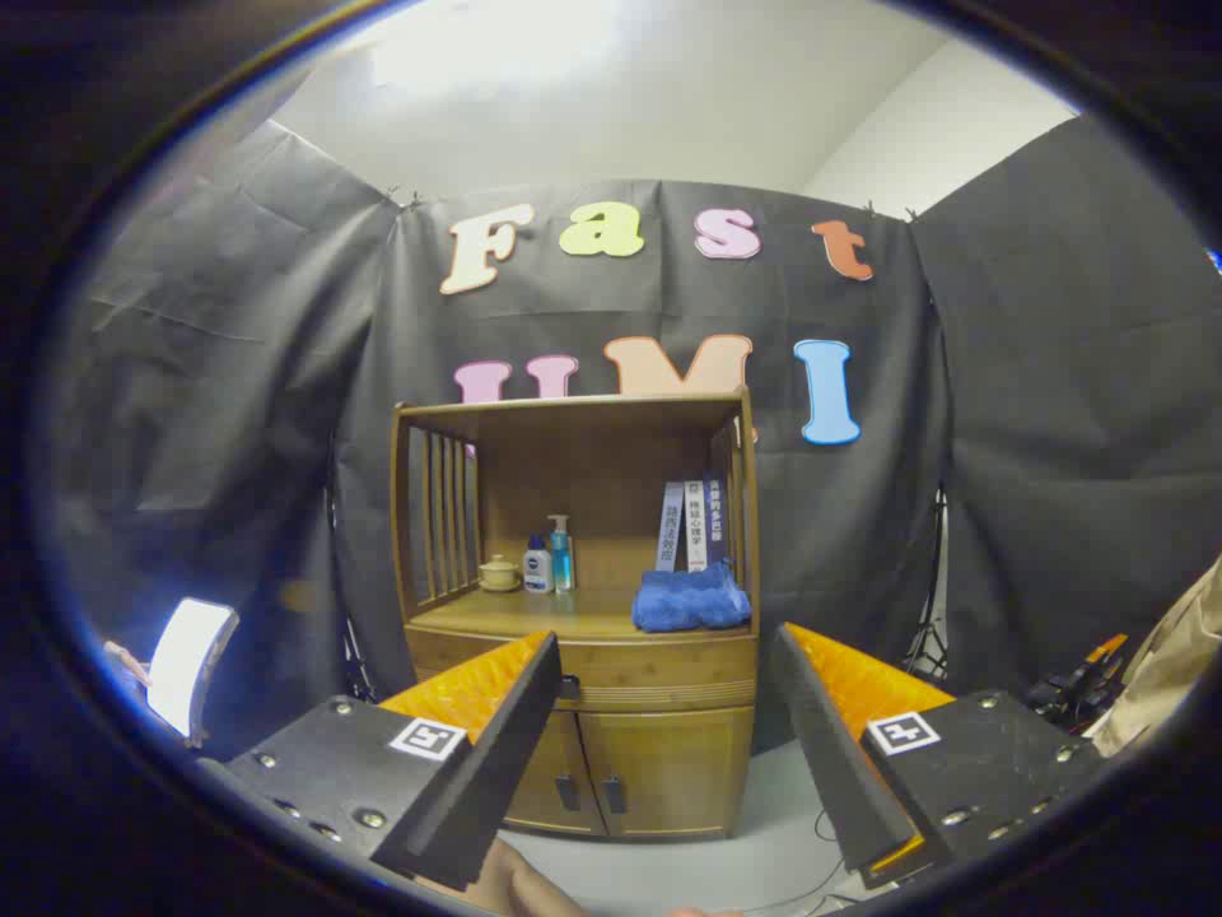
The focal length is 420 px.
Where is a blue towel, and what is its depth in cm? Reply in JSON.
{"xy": [681, 600], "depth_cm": 58.1}
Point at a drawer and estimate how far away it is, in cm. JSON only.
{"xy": [658, 673], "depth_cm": 53.7}
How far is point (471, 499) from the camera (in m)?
0.861
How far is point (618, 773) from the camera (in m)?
0.530
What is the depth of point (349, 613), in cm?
77.0
